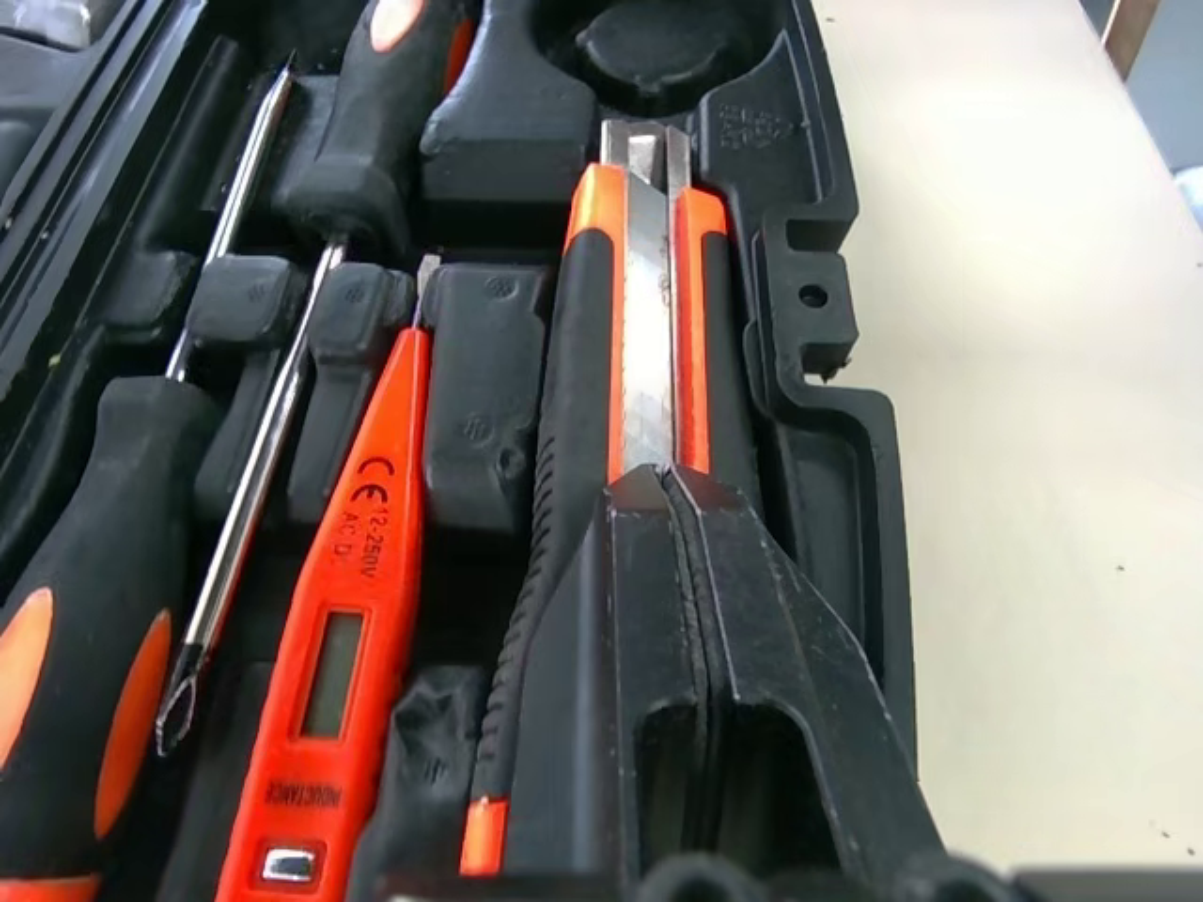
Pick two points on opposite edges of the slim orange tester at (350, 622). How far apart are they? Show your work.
True size: about 1.7 cm
Edge pixels: (293, 608), (411, 638)
Size in pixels = sqrt((411 - 293)^2 + (638 - 608)^2) = 122 px
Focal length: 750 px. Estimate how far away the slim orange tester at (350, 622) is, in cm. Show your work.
Depth = focal length * true size / size in pixels = 750 * 1.7 / 122 = 10.5 cm
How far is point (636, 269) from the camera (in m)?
0.125
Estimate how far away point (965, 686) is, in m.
0.119
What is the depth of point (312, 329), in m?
0.129
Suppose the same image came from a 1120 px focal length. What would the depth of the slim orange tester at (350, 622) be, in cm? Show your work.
Depth = focal length * true size / size in pixels = 1120 * 1.7 / 122 = 15.6 cm
